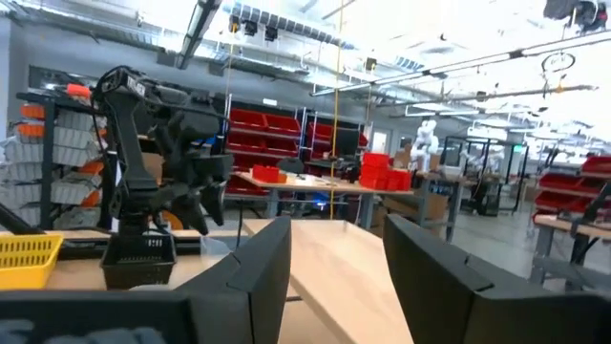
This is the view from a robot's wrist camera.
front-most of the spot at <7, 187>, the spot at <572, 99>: The spot at <7, 187>
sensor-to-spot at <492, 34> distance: 4.06 m
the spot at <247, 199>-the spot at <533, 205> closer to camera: The spot at <247, 199>
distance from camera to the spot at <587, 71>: 4.06 m
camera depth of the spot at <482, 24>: 3.89 m
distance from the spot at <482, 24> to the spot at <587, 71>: 1.60 m
